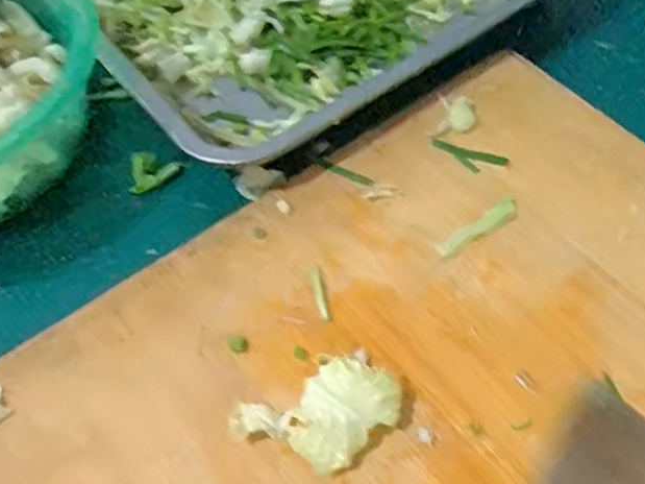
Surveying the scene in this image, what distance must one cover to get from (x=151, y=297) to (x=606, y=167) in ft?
0.91

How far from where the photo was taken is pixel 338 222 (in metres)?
0.41

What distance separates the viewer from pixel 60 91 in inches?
16.89

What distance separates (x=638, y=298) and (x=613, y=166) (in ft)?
0.29

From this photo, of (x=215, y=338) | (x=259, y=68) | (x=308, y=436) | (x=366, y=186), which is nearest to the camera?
(x=308, y=436)

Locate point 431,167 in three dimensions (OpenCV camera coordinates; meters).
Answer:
(0.068, -0.046, 0.423)

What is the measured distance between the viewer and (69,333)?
0.39 m

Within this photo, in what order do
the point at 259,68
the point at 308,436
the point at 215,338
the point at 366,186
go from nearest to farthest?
the point at 308,436 → the point at 215,338 → the point at 366,186 → the point at 259,68

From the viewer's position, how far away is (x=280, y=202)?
0.42 m

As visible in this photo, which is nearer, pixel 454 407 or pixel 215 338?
pixel 454 407

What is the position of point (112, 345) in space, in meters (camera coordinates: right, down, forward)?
(-0.109, 0.056, 0.386)

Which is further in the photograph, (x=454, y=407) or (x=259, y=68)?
(x=259, y=68)

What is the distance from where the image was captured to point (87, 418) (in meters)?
0.37

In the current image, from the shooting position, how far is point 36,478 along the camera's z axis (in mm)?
356

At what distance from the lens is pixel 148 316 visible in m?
0.39

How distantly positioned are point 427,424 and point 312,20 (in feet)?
1.01

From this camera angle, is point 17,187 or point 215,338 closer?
point 215,338

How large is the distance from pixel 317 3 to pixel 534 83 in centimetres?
16.8

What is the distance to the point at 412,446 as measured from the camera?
32.5 centimetres

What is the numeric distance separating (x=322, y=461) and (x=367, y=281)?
108 millimetres

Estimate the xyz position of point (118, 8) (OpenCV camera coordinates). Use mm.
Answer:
(-148, -173, 555)

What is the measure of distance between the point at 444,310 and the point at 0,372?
0.23m

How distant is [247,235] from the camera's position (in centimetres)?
41.1
